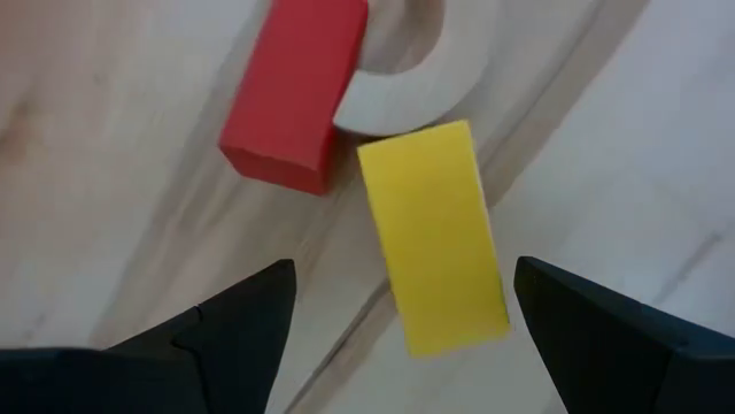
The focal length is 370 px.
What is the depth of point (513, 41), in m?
0.123
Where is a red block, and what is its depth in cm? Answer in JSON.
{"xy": [277, 139], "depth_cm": 10.2}
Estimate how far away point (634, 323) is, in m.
0.065
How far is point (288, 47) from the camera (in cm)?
10.4
